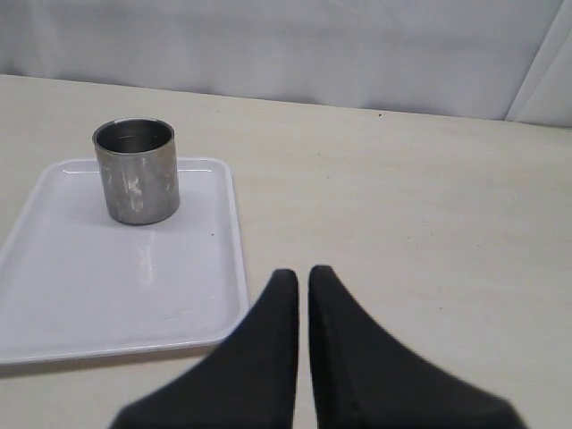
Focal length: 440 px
In this image, the depth of the point at [25, 391] is roughly 11.3in.
From the lens, the point at [198, 70] is about 27.7in away.
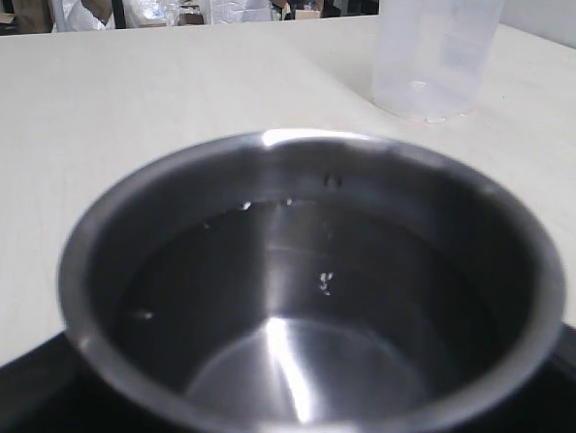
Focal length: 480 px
In this image, the depth of the point at [204, 76] is roughly 15.3in.
From the lens, the point at [223, 8] is about 110.0in away.
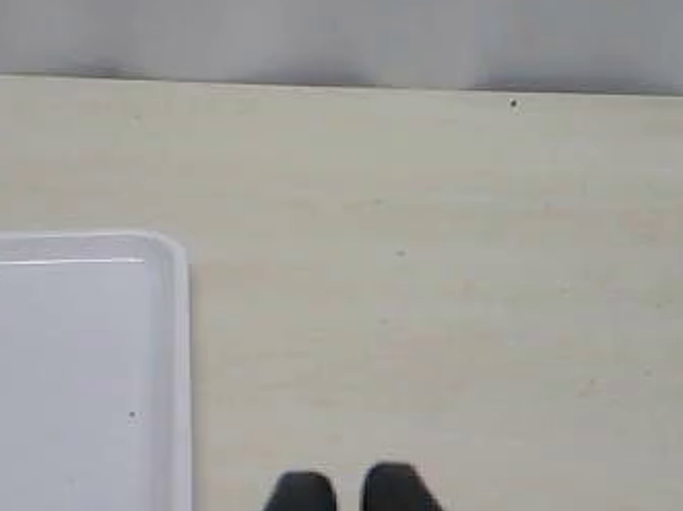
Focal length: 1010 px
In this image, the depth of the point at [120, 390] is roughly 17.2in.
From the lens, the point at [360, 433] is about 16.6in away.
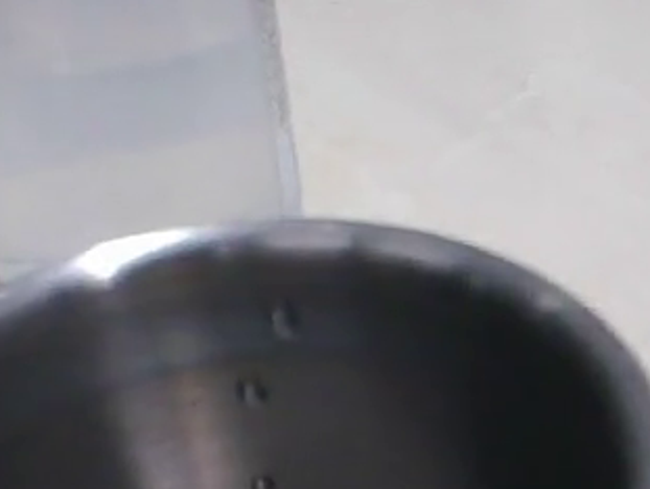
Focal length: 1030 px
In this image, the depth of the point at [239, 446] is roughly 4.4in.
From the lens, the point at [398, 201] is about 12.0in away.
